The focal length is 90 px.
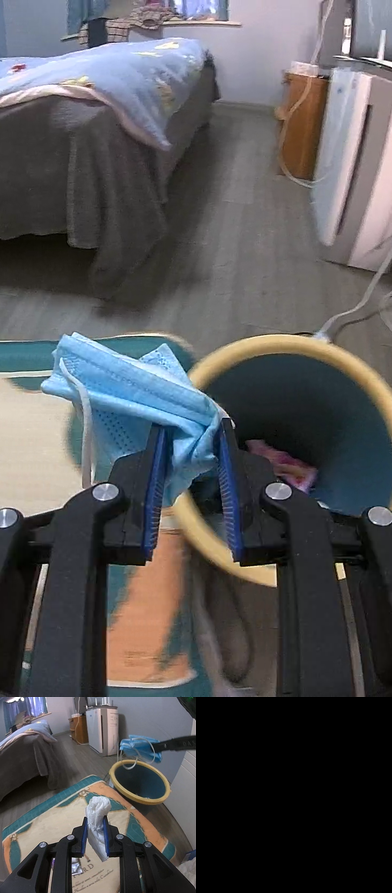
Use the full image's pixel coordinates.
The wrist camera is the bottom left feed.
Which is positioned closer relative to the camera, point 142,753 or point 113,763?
point 142,753

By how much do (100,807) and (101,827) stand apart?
2.3cm

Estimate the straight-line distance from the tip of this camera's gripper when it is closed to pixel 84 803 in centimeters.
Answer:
17.1

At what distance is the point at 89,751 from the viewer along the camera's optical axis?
3.659ft

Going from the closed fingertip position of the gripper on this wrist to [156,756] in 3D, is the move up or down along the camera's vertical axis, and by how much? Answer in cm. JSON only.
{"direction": "up", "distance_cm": 10.5}

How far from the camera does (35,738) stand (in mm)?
417

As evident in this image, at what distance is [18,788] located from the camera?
0.733 metres

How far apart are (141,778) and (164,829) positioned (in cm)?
33.7

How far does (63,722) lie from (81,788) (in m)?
3.016

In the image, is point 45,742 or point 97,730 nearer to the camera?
point 45,742

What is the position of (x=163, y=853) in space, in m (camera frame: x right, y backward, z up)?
(0.180, -0.167, -0.157)

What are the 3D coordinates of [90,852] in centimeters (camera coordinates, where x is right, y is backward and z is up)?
(-1.8, -20.3, -14.6)

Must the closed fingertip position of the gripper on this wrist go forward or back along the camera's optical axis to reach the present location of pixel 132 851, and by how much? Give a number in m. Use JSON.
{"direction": "back", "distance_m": 0.076}

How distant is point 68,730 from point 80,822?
313.7cm

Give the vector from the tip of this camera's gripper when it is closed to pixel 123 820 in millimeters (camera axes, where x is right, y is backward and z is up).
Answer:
(75, -119, -34)

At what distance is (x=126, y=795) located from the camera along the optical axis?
0.898 ft

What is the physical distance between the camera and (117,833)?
0.265ft

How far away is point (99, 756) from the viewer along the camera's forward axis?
3.305ft

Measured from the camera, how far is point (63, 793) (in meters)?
0.318

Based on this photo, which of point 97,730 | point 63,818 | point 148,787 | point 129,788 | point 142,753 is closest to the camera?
point 142,753

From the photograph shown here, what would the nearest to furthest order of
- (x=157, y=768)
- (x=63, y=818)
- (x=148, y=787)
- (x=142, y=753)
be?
(x=142, y=753), (x=63, y=818), (x=148, y=787), (x=157, y=768)

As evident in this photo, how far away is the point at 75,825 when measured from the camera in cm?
25.3

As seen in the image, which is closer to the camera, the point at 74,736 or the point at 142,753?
the point at 142,753

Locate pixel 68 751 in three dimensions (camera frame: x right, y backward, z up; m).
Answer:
(-0.441, -1.212, 0.654)

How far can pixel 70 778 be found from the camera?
75.8 centimetres

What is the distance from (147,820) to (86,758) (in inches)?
36.64

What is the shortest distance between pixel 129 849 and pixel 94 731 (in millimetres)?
1079
